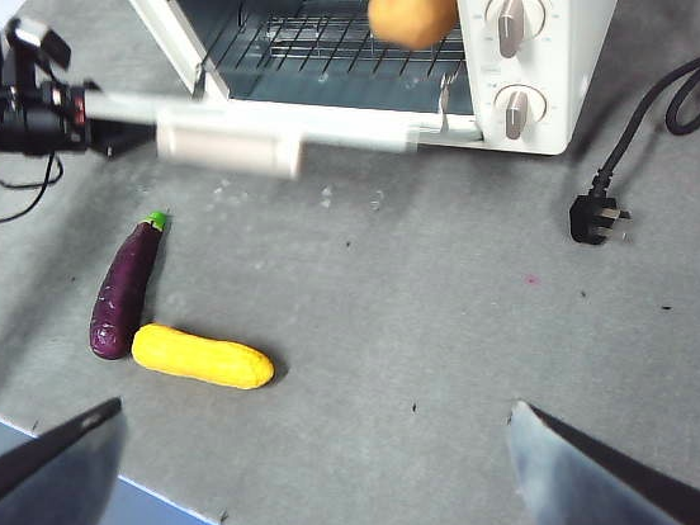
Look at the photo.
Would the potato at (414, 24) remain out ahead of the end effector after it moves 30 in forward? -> No.
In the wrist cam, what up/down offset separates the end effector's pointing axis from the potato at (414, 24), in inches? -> up by 4.2
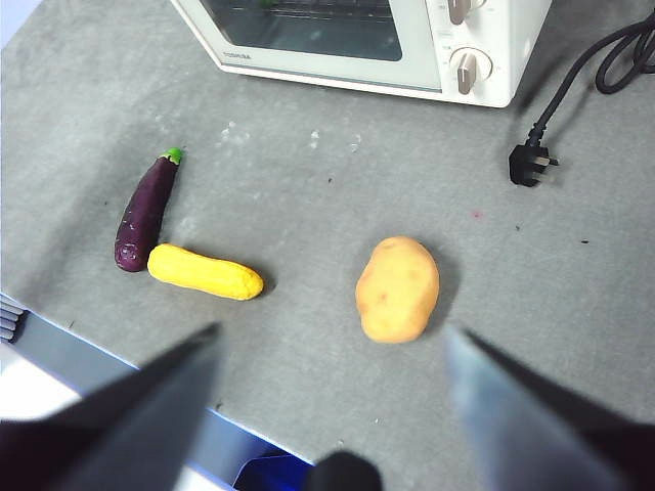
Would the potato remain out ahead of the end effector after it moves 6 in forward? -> Yes.
